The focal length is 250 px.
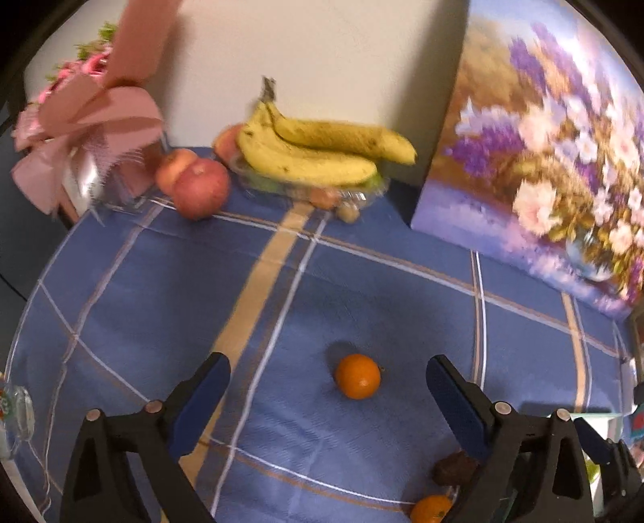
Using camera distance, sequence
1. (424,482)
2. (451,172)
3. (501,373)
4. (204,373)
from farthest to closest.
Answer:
(451,172) → (501,373) → (424,482) → (204,373)

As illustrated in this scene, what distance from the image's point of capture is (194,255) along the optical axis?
0.796 ft

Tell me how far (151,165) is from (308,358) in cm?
34.1

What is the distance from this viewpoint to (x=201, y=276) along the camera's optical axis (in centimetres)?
22.9

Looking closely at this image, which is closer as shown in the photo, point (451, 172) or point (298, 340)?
point (298, 340)

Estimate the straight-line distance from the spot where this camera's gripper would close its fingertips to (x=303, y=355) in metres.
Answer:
0.073

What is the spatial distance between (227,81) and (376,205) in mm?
298

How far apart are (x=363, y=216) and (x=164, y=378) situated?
0.913 feet

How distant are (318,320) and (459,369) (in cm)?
14.0

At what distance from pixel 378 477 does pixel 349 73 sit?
423 mm

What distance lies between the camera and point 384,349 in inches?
8.06

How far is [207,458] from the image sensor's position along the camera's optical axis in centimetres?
14.2

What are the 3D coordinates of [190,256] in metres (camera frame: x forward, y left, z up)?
(0.242, 0.148, 0.029)

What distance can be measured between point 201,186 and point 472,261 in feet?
1.102

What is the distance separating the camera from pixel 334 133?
23.8cm

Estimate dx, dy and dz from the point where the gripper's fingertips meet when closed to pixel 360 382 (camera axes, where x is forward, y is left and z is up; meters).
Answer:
(0.035, -0.025, -0.037)

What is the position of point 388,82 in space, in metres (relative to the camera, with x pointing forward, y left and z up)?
(0.224, -0.078, 0.248)

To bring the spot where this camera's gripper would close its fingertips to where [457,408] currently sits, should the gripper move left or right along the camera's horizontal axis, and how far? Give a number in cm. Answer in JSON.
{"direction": "right", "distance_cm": 5.0}

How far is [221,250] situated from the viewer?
248mm

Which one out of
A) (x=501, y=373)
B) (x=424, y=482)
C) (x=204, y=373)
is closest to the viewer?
(x=204, y=373)

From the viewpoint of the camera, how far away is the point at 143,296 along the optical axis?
21.1 centimetres

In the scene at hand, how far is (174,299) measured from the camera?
0.213 m

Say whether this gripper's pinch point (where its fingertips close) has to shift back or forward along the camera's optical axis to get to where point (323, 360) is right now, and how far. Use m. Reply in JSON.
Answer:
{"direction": "forward", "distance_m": 0.065}

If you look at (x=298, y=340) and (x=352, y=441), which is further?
(x=298, y=340)

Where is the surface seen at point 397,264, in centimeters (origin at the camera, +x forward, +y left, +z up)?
(25.4, -7.6, 1.9)

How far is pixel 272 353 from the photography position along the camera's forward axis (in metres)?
0.195
